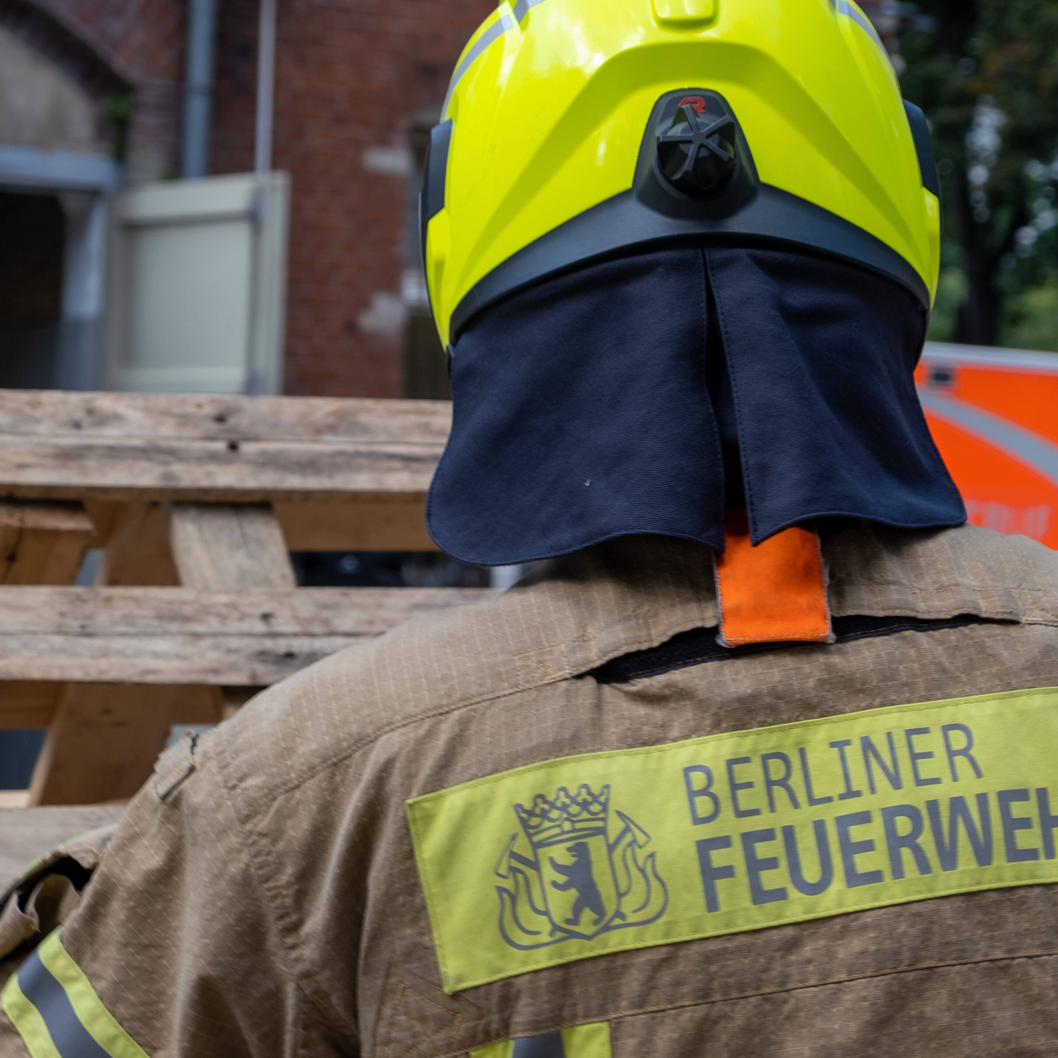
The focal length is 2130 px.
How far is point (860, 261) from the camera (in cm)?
111.6
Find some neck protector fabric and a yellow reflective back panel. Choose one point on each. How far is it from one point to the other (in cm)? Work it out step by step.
Neck protector fabric: at (688, 408), depth ≈ 105.4 cm
Yellow reflective back panel: at (796, 827), depth ≈ 102.8 cm
Gap in the image plane ≈ 21.0 cm
Depth gap = 105.4 - 102.8 = 2.6 cm
Distance = sqrt(gap in the image plane^2 + depth gap^2) = sqrt(21.0^2 + 2.6^2) = 21.2 cm
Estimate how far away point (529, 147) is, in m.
1.11
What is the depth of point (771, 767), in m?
1.03
